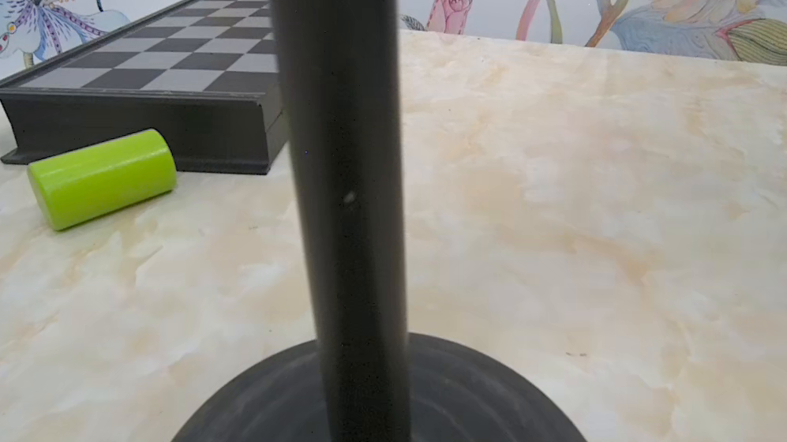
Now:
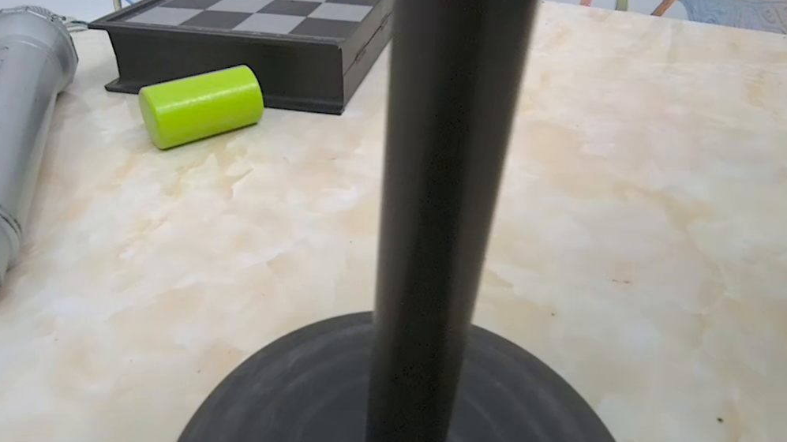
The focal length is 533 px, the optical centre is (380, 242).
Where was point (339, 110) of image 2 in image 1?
[264, 170]
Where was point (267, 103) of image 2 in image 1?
[183, 168]
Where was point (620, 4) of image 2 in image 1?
[555, 37]
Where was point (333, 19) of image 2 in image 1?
[254, 71]
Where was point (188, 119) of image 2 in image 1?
[85, 195]
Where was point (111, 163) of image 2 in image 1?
out of view
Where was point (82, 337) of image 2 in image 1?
out of view
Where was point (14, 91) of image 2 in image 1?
out of view
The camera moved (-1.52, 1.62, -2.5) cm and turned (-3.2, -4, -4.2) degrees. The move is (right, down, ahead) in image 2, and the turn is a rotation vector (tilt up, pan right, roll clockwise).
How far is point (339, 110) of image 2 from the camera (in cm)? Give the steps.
Match in image 1: (264, 170)
Lens distortion: small, but non-square pixels can throw off triangulation
Depth by eye ~ 31.2 cm
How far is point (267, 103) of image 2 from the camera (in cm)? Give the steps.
Match in image 1: (183, 168)
Lens distortion: small, but non-square pixels can throw off triangulation
Depth by eye ~ 31.8 cm
